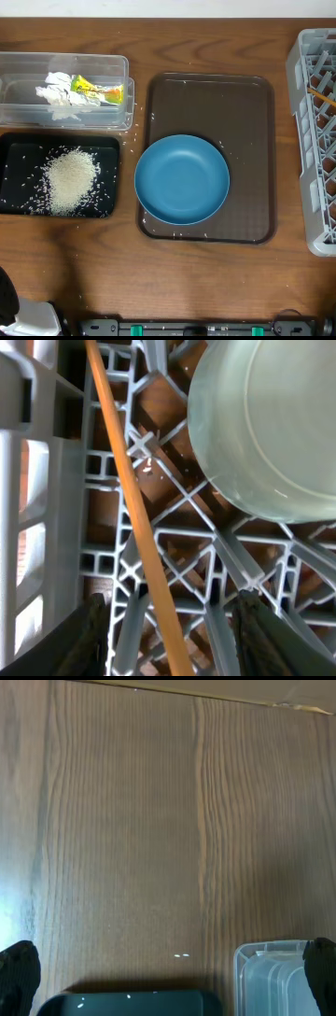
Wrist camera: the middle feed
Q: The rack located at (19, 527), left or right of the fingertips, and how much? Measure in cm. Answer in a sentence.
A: I'd say 6.3 cm to the left.
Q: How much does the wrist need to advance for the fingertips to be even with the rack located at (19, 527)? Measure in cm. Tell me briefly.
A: About 4.2 cm, forward only.
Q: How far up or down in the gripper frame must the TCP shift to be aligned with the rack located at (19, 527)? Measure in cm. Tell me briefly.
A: Approximately 0.9 cm up.
